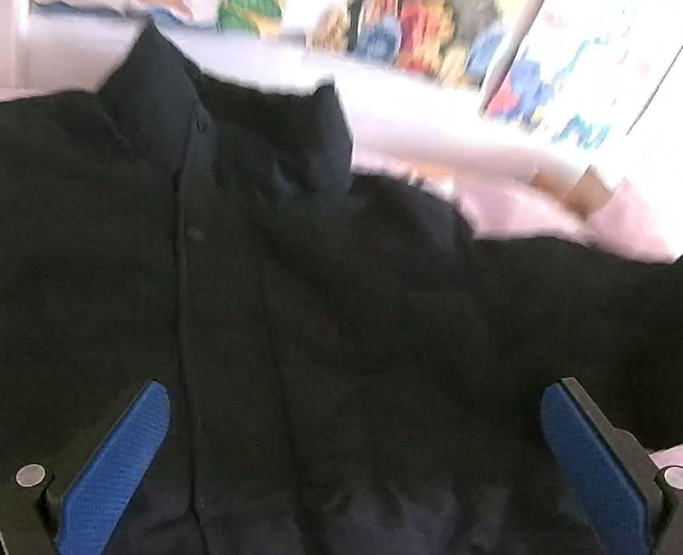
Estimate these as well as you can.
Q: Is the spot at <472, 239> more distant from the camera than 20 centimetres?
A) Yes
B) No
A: A
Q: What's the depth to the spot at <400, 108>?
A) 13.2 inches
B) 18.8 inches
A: B
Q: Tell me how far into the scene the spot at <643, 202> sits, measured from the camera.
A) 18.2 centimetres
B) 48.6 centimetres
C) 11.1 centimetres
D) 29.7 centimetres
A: B
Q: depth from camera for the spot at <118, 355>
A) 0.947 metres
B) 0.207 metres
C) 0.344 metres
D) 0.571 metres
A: B
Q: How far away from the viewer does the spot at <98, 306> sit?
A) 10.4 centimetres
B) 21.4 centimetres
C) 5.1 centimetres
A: B
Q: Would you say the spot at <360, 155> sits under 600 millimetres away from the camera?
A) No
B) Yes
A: B
